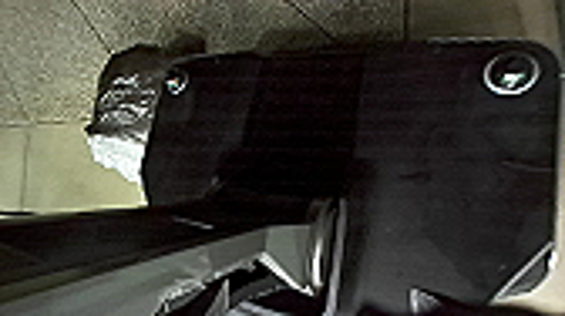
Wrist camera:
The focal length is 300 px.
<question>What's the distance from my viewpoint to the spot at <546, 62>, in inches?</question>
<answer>Its depth is about 14.1 inches.</answer>
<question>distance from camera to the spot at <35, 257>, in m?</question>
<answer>The depth is 0.159 metres.</answer>
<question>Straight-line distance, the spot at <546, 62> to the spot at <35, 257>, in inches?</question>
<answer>The distance is about 20.2 inches.</answer>
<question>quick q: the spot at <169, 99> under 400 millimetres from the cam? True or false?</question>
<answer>False.</answer>
